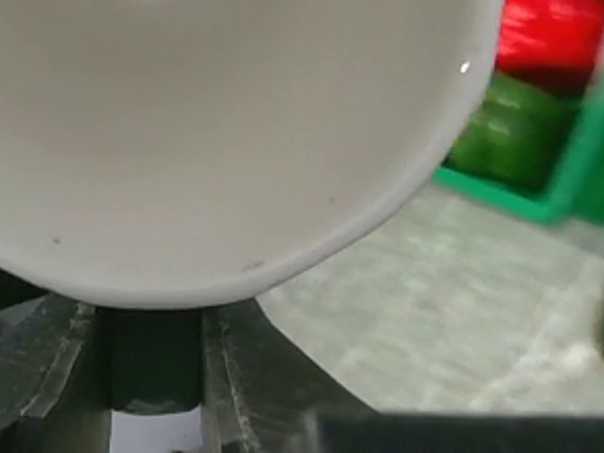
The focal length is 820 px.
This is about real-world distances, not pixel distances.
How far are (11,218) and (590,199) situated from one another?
1.444 feet

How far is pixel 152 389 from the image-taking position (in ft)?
0.430

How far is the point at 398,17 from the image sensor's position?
0.107 meters

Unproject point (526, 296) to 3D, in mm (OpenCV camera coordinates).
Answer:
(145, 45, 566)

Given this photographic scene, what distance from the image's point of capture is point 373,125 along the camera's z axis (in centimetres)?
10.8

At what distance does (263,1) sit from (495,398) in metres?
0.483

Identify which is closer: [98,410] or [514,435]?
[514,435]

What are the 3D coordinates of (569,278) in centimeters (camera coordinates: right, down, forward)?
(16.5, 3.1, 54.0)

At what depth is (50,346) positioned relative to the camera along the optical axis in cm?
9.5

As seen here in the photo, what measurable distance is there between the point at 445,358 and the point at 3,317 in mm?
433

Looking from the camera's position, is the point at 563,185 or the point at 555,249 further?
the point at 555,249

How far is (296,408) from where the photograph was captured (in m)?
0.081

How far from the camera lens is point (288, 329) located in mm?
801

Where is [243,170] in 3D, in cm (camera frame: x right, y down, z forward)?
(-0.8, -0.8, 11.4)

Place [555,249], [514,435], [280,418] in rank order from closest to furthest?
1. [514,435]
2. [280,418]
3. [555,249]

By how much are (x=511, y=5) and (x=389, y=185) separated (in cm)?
48.7

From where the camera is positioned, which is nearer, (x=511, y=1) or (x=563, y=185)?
(x=563, y=185)

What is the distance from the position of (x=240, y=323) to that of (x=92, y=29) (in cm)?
5.0

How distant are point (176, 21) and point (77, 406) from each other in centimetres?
6.1

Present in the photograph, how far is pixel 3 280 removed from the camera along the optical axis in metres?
0.231

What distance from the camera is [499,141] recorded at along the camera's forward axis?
20.45 inches

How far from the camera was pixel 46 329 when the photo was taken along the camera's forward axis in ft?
0.328

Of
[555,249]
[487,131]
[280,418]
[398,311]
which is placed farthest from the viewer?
[398,311]
